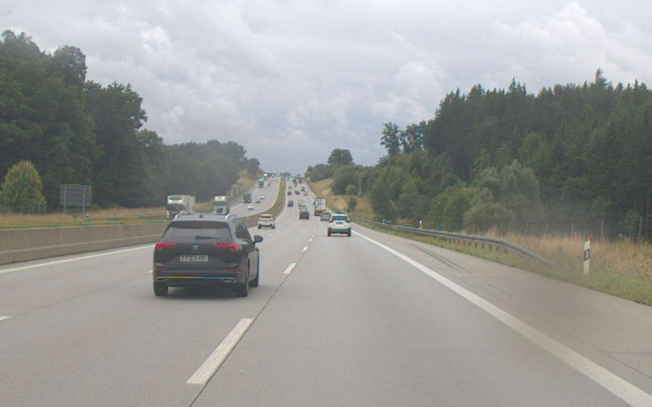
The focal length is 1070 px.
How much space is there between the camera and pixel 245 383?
387 inches

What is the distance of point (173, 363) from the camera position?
36.2 ft

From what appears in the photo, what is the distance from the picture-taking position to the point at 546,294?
21031mm

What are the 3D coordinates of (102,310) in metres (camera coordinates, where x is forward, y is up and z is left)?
(16.81, -1.60, 3.49)

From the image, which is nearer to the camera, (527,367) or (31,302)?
(527,367)

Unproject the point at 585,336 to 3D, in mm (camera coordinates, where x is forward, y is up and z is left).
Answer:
(13895, -1645, -3375)

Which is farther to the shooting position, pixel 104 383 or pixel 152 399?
pixel 104 383

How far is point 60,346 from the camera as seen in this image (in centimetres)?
1235

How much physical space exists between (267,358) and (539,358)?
2.98m

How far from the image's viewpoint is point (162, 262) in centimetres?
1682

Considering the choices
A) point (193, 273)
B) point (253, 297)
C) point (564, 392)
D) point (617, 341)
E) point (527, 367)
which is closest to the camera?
point (564, 392)

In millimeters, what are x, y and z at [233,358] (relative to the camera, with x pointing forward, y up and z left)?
(11555, -1590, 987)

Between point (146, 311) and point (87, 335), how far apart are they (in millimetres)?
3173

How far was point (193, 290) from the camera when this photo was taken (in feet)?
56.0

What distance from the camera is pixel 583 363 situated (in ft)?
36.8

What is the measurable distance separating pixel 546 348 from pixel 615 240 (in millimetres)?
29960

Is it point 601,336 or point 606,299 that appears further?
point 606,299

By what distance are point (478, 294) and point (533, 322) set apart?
5518mm

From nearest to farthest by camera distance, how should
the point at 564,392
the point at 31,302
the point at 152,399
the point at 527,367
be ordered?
the point at 152,399 → the point at 564,392 → the point at 527,367 → the point at 31,302

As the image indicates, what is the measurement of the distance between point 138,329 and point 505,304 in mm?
6990

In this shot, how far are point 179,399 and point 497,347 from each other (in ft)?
15.8

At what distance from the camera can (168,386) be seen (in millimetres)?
9602

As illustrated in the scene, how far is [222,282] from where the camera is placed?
17.0m
